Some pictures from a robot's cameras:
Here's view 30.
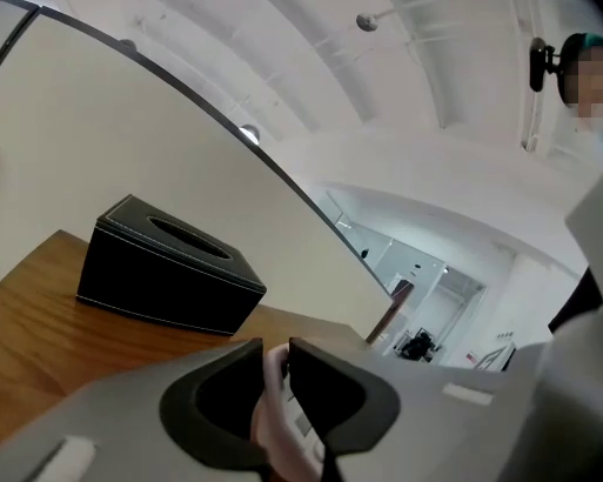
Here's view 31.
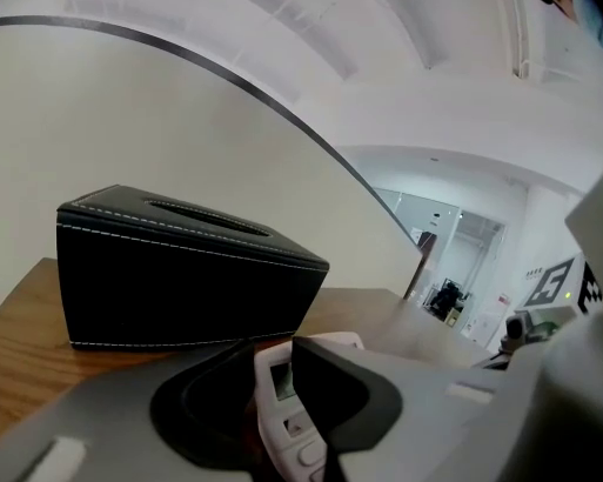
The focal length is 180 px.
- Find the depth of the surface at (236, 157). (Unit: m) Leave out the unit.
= 0.20
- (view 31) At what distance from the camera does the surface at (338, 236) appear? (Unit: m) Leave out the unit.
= 0.39
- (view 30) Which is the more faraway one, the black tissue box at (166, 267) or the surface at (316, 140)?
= surface at (316, 140)
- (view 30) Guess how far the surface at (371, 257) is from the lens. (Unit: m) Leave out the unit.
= 4.31
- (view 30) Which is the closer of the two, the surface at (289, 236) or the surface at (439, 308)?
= surface at (289, 236)
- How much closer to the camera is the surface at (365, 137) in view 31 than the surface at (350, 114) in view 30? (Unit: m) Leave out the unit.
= 0.62
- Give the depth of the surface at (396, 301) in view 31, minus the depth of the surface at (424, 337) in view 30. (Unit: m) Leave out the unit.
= -2.95
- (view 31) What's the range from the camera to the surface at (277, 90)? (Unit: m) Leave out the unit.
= 3.19
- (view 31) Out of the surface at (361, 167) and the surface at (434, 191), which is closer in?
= surface at (434, 191)
